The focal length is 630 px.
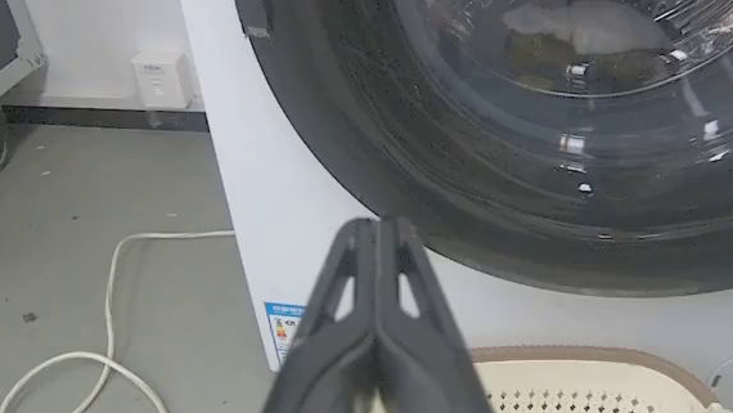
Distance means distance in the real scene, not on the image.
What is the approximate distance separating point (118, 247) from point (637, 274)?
2.468ft

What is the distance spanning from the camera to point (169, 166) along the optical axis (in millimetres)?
1155

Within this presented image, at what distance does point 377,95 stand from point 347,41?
0.141ft

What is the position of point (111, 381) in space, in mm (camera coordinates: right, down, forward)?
(-310, 214, 760)

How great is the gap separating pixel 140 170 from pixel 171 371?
50.2 cm

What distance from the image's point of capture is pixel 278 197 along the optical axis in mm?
561

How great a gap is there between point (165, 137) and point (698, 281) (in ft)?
3.391

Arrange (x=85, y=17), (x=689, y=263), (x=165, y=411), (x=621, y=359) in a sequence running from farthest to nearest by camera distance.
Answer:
(x=85, y=17), (x=165, y=411), (x=621, y=359), (x=689, y=263)

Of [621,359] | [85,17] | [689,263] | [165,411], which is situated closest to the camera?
[689,263]

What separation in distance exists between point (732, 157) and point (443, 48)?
0.726 ft

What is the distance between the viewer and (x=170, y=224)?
1.010 metres

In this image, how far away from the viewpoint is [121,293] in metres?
0.887

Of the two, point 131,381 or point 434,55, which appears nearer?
point 434,55

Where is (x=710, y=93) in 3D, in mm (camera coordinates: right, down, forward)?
(257, -84, 457)

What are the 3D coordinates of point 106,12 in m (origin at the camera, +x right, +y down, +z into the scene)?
(-0.475, -0.356, 1.178)

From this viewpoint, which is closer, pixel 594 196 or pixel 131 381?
pixel 594 196

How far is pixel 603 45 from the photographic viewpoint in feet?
1.520

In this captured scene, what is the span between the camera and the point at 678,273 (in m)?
0.458

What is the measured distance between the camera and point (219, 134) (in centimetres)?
53.3

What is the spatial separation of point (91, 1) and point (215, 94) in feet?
2.669

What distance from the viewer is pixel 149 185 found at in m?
1.109

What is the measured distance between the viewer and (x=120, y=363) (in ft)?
2.569

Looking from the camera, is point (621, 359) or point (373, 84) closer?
point (373, 84)
